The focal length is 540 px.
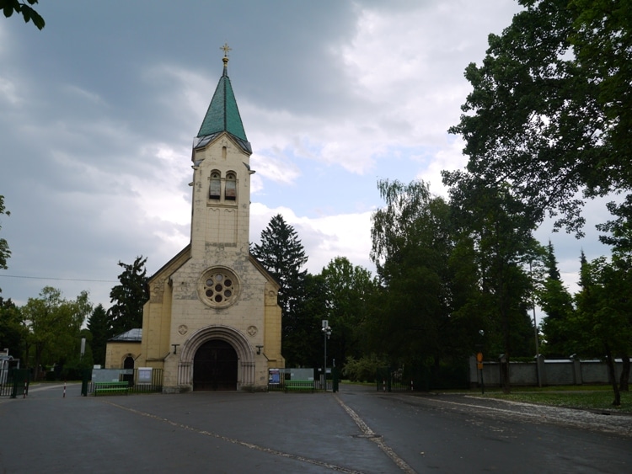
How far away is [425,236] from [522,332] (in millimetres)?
27865

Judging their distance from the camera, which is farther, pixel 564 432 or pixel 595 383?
pixel 595 383

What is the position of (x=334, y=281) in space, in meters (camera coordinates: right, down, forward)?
(2.31, 5.44, 65.56)

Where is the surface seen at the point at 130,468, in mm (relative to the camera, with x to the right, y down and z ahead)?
(-2844, 3547, 8242)

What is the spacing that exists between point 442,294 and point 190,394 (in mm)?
17658

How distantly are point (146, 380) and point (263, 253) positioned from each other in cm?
3179

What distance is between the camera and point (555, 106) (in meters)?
17.4

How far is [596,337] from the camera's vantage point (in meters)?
21.3

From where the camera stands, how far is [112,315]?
65312mm

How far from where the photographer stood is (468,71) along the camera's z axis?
19938 millimetres

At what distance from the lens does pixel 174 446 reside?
10.4m

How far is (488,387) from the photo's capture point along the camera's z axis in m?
38.8

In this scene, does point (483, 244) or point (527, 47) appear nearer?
point (527, 47)

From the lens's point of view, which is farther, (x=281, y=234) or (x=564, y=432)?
(x=281, y=234)

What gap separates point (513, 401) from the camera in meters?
26.0

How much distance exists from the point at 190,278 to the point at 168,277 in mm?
3023

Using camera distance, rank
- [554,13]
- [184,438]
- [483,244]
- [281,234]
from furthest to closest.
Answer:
[281,234]
[483,244]
[554,13]
[184,438]

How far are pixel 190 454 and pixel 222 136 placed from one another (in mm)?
29169

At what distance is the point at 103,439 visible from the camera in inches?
447

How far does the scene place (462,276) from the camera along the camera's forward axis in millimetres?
34125

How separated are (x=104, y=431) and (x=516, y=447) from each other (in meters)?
9.25

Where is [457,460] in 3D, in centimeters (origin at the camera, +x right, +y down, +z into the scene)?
(235, 372, 896)

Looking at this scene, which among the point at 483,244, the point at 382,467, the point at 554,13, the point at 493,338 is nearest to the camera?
the point at 382,467
